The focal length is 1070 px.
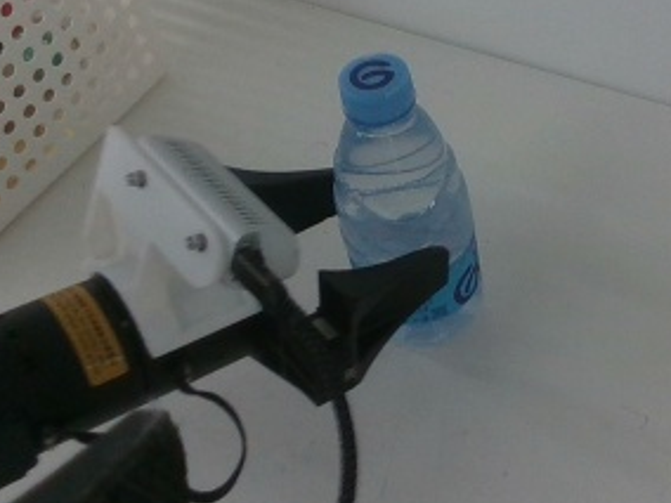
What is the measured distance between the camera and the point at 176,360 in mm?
437

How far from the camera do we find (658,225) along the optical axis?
59.4 cm

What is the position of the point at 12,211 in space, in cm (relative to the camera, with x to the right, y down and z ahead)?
(-19.1, -2.5, 66.6)

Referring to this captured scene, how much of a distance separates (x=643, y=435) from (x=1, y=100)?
0.393 m

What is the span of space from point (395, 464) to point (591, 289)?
5.75 inches

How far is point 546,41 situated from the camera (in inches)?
26.92

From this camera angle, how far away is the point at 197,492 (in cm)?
53.0

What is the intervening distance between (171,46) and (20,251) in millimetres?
195

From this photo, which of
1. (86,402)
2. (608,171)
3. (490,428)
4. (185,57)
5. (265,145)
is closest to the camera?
(86,402)

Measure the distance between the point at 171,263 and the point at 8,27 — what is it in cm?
25.9

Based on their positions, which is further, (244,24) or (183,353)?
(244,24)

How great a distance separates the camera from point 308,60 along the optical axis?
0.734 metres

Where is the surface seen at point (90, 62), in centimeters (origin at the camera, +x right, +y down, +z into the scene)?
(-14.8, -11.6, 67.2)

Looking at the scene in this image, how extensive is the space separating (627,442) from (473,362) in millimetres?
89

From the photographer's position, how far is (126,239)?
42.9 centimetres

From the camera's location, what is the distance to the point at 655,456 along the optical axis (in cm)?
50.2

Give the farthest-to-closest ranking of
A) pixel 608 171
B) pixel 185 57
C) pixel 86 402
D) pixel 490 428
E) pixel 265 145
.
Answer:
1. pixel 185 57
2. pixel 265 145
3. pixel 608 171
4. pixel 490 428
5. pixel 86 402

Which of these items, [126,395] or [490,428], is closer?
[126,395]

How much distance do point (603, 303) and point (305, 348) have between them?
20.1 centimetres

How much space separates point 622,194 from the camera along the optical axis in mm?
613

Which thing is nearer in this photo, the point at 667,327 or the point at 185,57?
the point at 667,327

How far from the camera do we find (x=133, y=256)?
428mm

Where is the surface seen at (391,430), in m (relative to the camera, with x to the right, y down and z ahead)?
(0.028, 0.089, 0.534)
